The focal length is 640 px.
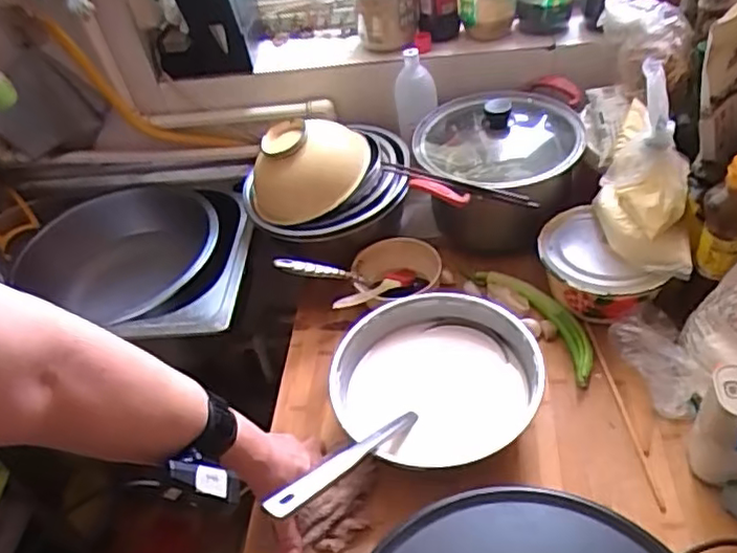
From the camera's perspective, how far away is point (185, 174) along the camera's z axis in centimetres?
106.3

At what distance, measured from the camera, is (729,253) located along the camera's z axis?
68.3 centimetres

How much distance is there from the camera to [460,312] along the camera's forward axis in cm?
76.1

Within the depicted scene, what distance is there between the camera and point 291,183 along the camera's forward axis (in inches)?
34.28

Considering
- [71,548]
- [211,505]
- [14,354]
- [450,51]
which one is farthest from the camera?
[71,548]

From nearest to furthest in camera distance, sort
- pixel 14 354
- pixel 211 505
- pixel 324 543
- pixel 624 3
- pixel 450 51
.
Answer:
pixel 14 354 → pixel 211 505 → pixel 324 543 → pixel 624 3 → pixel 450 51

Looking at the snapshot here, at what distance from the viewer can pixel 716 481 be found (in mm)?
612

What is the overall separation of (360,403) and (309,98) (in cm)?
50.6

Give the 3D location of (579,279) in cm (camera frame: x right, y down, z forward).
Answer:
(25.2, 0.3, 75.7)

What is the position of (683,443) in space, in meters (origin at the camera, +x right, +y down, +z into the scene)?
(0.334, 0.177, 0.668)

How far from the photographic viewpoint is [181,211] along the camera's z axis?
1.081 metres

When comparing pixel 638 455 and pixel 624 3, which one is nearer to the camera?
pixel 638 455

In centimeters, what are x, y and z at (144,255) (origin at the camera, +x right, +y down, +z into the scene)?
(-39.5, -3.8, 115.2)

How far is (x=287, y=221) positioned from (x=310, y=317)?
0.137m

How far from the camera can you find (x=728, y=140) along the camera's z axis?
0.675 metres

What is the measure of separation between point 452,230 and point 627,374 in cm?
31.7

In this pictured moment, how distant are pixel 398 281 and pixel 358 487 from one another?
0.958ft

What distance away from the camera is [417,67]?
908mm

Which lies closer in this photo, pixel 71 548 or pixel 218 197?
pixel 218 197

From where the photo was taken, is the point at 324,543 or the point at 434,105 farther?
the point at 434,105

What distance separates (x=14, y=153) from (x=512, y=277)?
0.792m

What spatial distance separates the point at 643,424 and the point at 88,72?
2.791 feet

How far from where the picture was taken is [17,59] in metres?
0.933
